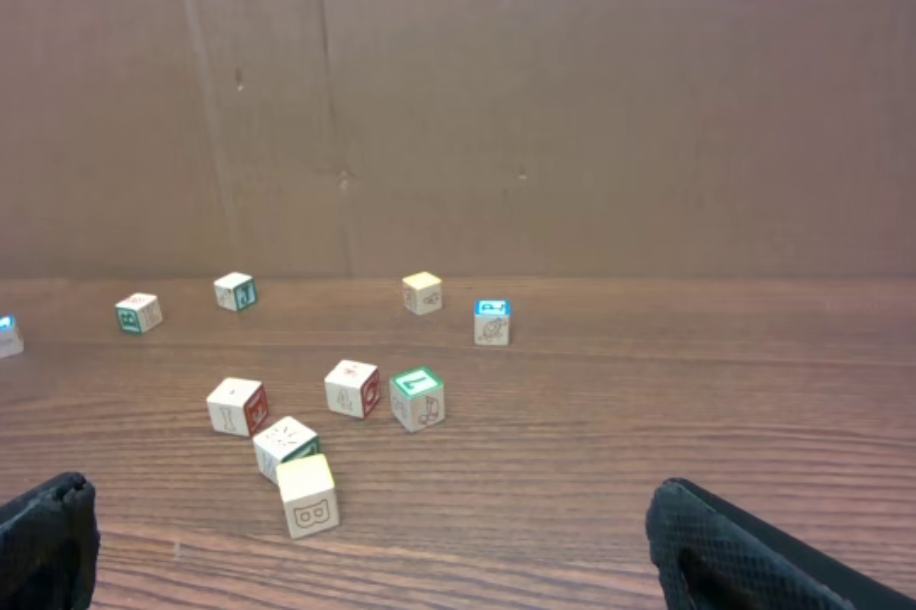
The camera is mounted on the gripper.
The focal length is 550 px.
[request] From the camera's view, which side of the gripper is the pale yellow cube at <306, 481> not on, left or right?
[reply] right
[request] Relative to the pale yellow cube at <306, 481>, which way, right or left in the camera view, is the gripper's sideways misalignment?
[reply] right
